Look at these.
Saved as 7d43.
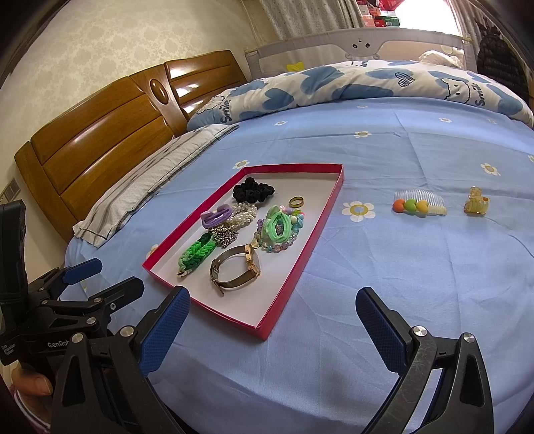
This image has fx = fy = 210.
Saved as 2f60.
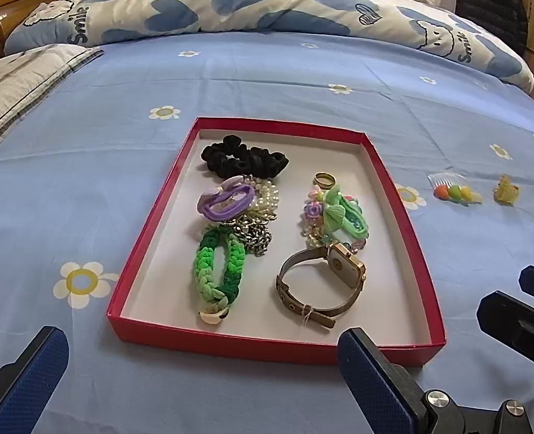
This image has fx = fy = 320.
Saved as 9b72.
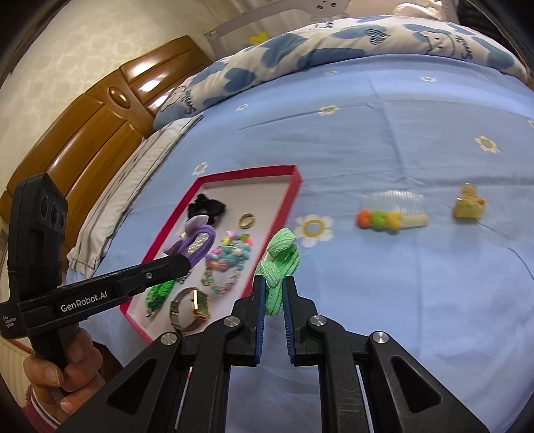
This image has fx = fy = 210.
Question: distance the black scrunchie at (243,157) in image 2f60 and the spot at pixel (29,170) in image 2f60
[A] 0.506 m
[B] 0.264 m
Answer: [B] 0.264 m

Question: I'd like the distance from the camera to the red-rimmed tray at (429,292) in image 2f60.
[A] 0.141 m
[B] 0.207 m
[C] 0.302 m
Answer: [B] 0.207 m

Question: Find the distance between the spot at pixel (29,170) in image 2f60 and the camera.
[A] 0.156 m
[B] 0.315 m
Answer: [B] 0.315 m

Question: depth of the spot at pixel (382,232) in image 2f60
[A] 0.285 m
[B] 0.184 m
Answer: [A] 0.285 m

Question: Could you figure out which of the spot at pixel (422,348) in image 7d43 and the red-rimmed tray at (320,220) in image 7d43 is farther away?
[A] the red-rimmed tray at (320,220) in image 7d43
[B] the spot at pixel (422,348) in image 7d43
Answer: [A] the red-rimmed tray at (320,220) in image 7d43

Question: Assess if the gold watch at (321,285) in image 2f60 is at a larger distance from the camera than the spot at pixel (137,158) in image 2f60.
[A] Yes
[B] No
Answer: [B] No

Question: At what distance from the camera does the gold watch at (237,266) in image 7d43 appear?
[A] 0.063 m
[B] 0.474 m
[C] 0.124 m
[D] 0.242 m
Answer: [D] 0.242 m

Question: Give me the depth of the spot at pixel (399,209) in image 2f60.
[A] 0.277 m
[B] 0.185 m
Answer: [A] 0.277 m

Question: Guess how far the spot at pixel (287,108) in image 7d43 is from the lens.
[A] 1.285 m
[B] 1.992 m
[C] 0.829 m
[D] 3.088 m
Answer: [C] 0.829 m

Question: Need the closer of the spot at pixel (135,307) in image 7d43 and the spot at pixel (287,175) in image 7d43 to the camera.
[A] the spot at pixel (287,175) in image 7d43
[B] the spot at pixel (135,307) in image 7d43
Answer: [B] the spot at pixel (135,307) in image 7d43

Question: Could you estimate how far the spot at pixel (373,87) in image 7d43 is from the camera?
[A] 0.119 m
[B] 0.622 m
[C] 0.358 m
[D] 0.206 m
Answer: [B] 0.622 m

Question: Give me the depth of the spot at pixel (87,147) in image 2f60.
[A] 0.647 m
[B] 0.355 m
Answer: [B] 0.355 m

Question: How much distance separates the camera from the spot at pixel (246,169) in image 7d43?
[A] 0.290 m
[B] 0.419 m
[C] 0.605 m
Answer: [B] 0.419 m

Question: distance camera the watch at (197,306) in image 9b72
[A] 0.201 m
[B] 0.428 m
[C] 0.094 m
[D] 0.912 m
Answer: [A] 0.201 m

